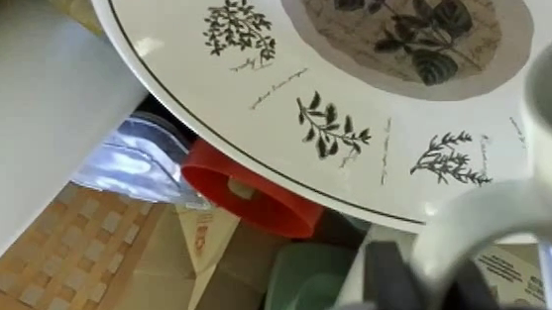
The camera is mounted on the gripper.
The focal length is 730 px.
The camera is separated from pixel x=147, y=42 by 43.6 cm.
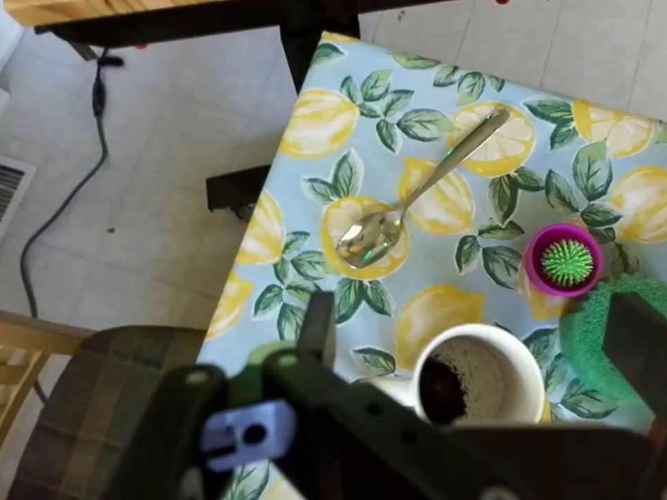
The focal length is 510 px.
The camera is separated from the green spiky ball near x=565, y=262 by 39.4 cm.
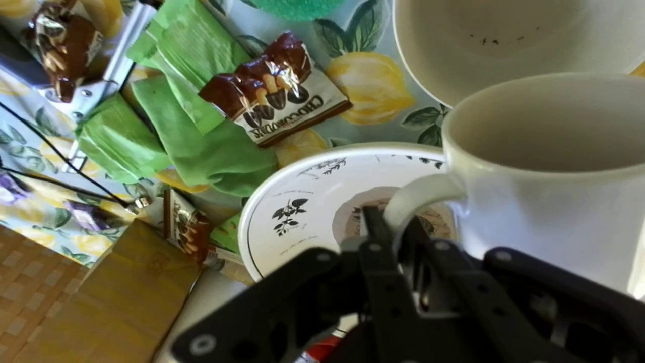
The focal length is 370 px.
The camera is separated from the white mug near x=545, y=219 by 12.4 cm.
